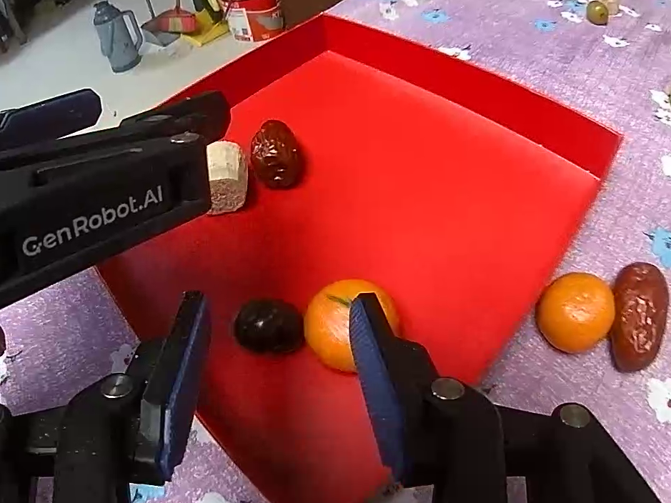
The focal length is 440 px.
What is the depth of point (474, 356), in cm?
15.8
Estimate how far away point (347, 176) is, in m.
0.242
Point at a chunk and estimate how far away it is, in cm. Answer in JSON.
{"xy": [227, 176], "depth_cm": 22.4}
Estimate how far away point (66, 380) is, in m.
0.178
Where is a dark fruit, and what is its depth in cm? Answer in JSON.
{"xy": [266, 325], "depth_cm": 16.6}
